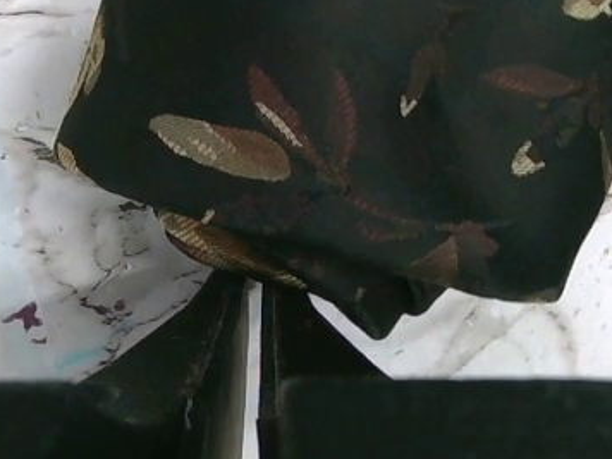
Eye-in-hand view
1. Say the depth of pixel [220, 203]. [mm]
94
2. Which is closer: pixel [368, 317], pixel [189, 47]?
pixel [189, 47]
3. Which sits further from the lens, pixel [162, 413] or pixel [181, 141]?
pixel [181, 141]
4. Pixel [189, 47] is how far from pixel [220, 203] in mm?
22
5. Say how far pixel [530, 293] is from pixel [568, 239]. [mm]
11
